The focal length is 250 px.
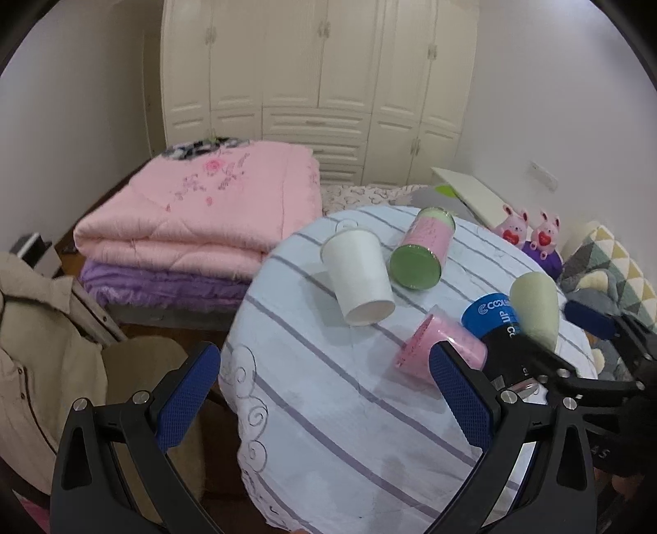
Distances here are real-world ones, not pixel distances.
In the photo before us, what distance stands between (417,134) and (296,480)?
2103 mm

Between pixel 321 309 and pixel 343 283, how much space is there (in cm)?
4.6

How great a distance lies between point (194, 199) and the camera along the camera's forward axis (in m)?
0.741

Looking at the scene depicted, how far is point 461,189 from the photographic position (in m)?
1.300

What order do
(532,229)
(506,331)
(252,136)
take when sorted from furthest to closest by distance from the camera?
(252,136), (532,229), (506,331)

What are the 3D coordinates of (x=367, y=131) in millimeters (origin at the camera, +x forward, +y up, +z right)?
(1663, 1032, 332)

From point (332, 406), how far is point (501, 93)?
1985 mm

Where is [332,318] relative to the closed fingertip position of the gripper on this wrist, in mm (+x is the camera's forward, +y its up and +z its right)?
(134, -17, 11)

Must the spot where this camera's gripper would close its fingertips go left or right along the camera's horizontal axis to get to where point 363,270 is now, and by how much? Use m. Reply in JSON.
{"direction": "right", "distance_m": 0.039}

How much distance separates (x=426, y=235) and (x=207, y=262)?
62.7 cm

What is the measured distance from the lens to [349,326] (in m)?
0.258

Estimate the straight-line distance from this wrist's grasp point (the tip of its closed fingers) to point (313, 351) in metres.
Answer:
0.111

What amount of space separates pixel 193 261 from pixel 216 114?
1385mm

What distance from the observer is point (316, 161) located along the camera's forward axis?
4.574ft

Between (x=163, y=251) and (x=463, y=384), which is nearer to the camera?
(x=463, y=384)

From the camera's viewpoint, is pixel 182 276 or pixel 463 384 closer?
pixel 463 384

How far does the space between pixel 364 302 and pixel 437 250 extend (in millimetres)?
122

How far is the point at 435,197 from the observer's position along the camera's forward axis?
1.187 metres

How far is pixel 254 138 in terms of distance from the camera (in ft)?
5.345

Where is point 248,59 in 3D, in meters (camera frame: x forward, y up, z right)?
(1.219, 1.427, -0.507)

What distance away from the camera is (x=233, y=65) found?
1.232 metres

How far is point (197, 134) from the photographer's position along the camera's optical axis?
1.532 meters

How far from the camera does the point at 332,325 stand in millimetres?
257

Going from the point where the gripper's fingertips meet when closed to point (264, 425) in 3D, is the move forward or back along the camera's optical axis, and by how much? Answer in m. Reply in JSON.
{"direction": "forward", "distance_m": 0.044}

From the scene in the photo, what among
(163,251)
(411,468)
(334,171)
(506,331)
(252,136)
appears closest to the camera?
(411,468)

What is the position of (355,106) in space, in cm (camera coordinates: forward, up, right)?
(152.6, 116.9, 23.1)

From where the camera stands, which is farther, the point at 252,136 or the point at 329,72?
the point at 252,136
